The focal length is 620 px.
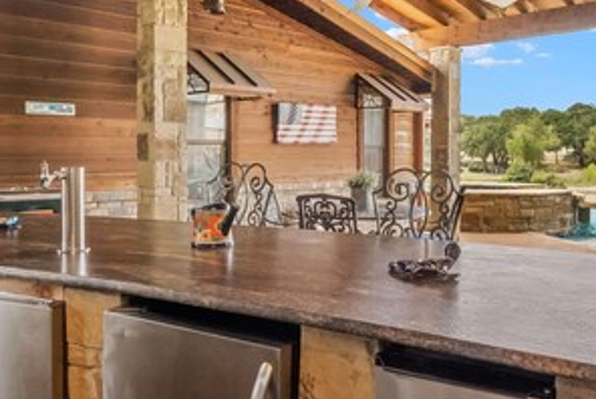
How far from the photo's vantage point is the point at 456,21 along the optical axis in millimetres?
8173

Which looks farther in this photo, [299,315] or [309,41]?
[309,41]

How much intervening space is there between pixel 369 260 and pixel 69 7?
17.2 ft

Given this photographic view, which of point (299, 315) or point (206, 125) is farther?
point (206, 125)

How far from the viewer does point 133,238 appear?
9.06 ft

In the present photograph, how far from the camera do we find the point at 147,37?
5.72 meters

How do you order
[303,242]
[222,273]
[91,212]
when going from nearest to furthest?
[222,273], [303,242], [91,212]

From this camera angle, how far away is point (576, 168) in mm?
13223

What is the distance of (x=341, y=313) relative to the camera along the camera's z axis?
146 cm

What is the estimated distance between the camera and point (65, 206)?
243 centimetres

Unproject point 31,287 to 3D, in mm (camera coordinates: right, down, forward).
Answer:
(-851, 276, 2147)

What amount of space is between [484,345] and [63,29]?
605 cm

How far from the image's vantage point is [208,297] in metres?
1.66

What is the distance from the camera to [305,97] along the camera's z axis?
8560 millimetres

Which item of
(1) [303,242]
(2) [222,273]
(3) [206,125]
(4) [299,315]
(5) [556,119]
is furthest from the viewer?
(5) [556,119]

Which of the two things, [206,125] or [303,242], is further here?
[206,125]

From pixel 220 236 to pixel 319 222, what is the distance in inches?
109

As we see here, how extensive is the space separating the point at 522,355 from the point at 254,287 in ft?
2.62

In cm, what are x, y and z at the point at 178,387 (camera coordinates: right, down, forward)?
(-31, 49, 174)

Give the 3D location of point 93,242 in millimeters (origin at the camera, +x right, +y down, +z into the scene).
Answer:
(-819, 168, 2659)

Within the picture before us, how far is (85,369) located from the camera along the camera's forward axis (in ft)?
6.73

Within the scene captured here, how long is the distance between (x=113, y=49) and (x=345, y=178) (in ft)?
12.3

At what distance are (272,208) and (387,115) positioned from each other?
273 centimetres
